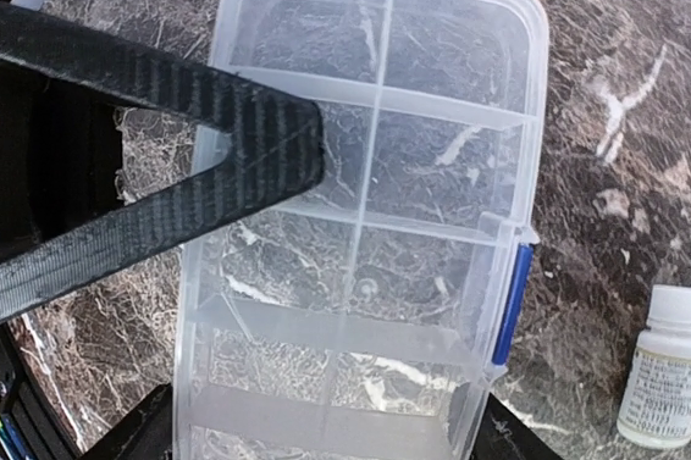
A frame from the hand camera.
Straight-line distance, gripper fingertips to the white pill bottle at pixel 668,333? Answer in a sentence. Measured at the fingertips, my distance to the white pill bottle at pixel 668,333 is 12.5 cm.
Am I, at my fingertips, closer than 20 cm to the white cap at pixel 668,299? yes
